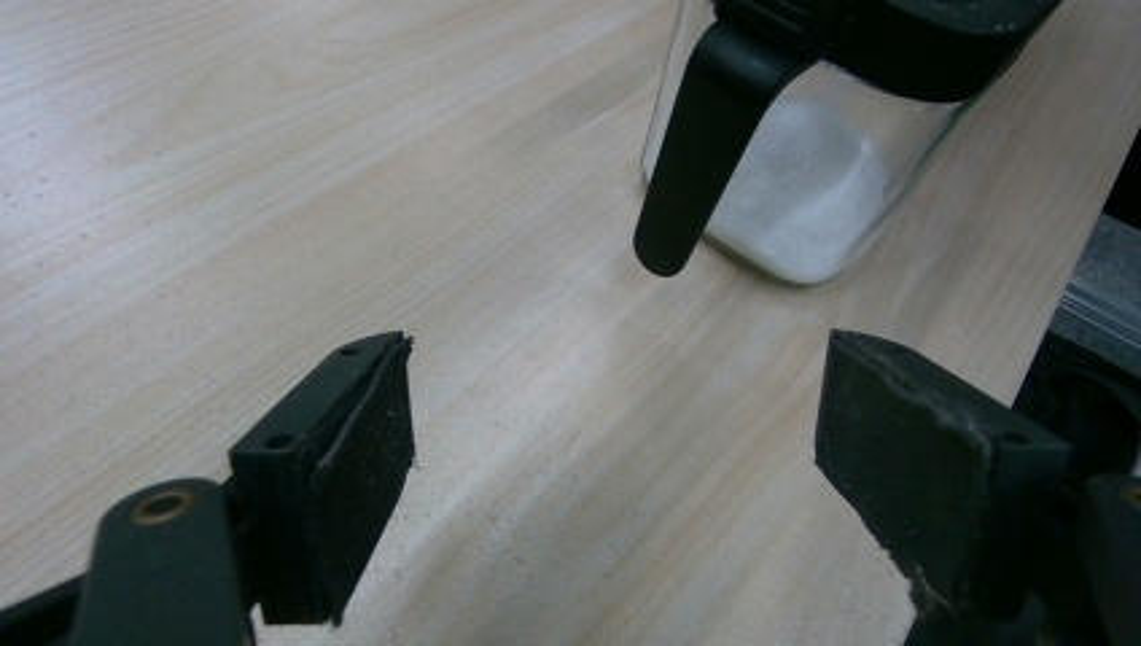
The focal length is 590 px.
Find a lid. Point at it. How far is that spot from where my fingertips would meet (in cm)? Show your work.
Where the fingertips would meet: pixel (620, 362), depth ≈ 11.4 cm
Lid: pixel (929, 47), depth ≈ 10.8 cm
Forward = object depth - fingertip depth = 10.8 - 11.4 = -0.6 cm
Right of the fingertips ≈ 5.8 cm
Down from the fingertips ≈ -5.9 cm
Distance = √(forward² + right² + down²) = √((-0.6)² + 5.8² + (-5.9)²) = 8.3 cm
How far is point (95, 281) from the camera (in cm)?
15.4
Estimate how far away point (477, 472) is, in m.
0.136
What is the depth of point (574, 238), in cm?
17.9
